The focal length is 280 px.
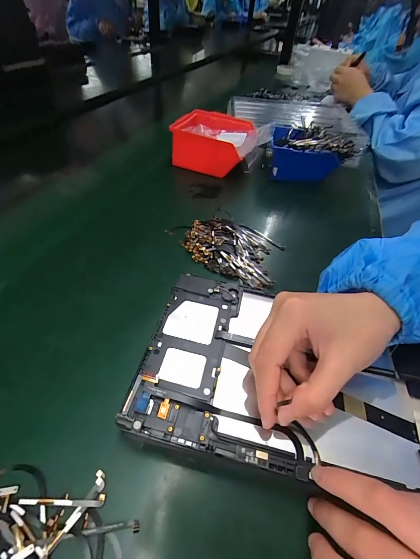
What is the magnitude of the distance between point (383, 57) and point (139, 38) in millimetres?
950

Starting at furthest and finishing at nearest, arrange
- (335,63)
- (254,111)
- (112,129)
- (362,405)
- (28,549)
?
(112,129), (335,63), (254,111), (362,405), (28,549)

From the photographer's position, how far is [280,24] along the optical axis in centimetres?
138.8

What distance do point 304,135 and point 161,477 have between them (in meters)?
0.54

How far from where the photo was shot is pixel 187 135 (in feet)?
1.47

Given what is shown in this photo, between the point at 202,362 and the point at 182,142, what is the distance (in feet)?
1.23

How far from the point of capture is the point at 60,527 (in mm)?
162

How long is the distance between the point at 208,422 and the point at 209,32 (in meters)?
1.69

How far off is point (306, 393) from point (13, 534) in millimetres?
190

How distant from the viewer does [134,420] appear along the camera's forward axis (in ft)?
0.60

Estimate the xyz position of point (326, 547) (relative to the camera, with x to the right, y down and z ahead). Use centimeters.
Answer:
(6.0, 13.9, 14.6)

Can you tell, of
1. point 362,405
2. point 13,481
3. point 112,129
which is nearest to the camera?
point 13,481

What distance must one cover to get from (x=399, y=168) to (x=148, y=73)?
3.315ft

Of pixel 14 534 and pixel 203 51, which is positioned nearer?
pixel 14 534

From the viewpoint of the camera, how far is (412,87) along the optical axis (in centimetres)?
61.6

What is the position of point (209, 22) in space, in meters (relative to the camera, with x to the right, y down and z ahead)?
(-0.004, -1.217, 1.339)

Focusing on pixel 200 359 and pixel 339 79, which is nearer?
pixel 200 359

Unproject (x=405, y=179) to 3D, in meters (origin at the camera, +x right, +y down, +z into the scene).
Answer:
(0.450, -0.230, 0.665)

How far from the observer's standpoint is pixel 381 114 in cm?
61.3

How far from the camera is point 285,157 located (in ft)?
1.51

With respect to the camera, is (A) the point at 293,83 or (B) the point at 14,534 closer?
(B) the point at 14,534

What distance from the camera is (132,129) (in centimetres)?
130.3

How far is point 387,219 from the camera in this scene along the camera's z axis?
76.2cm
